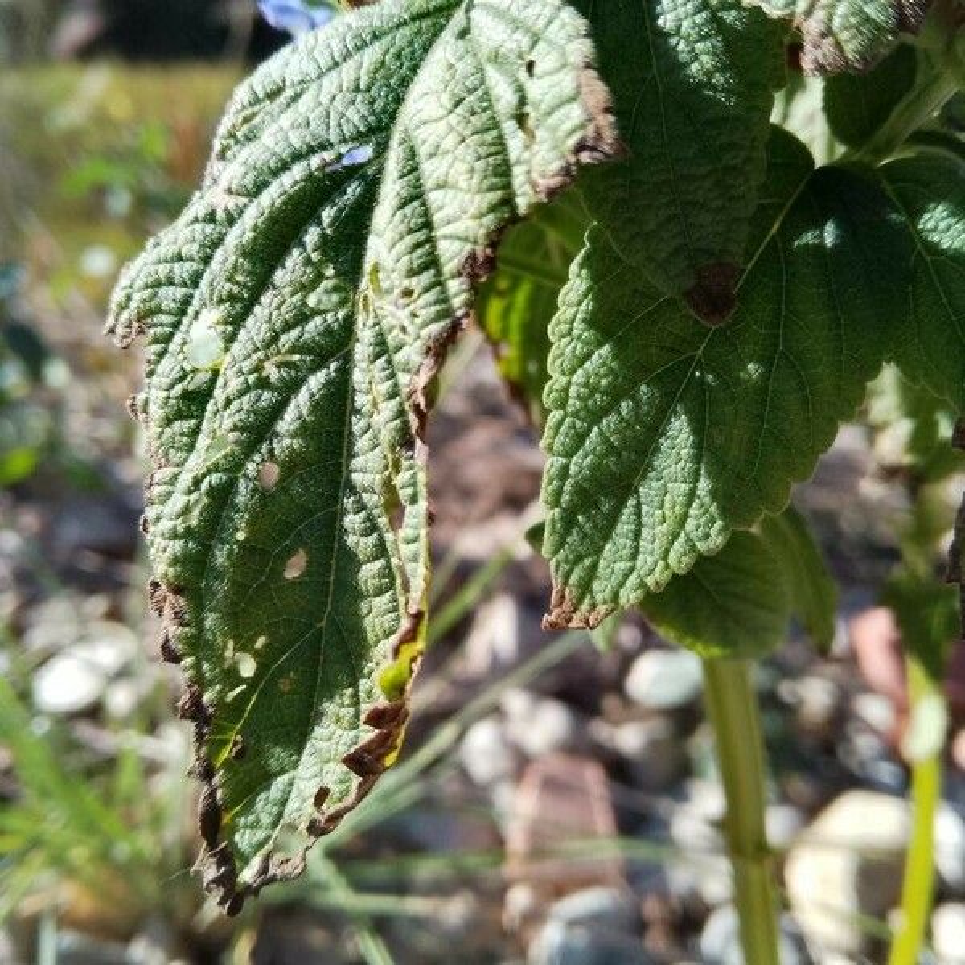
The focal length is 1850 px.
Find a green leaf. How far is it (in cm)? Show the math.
Position in the image: (708, 391)
Edge pixels: (549, 623), (877, 188)
Size in the image = √((877 − 549)² + (623 − 188)²) = 545 px
True size ≈ 8.3 cm
Depth = focal length × true size / size in the image = 1850 × 8.3 / 545 = 28.2 cm
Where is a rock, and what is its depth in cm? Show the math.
Position in the image: (848, 867)
Edge pixels: (816, 943), (880, 793)
Size in the image = √((880 − 816)² + (943 − 793)²) = 163 px
True size ≈ 4.4 cm
Depth = focal length × true size / size in the image = 1850 × 4.4 / 163 = 49.9 cm
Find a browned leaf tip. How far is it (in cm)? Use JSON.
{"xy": [571, 613], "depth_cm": 27.8}
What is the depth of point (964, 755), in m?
0.54
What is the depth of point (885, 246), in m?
0.28
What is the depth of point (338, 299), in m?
0.27
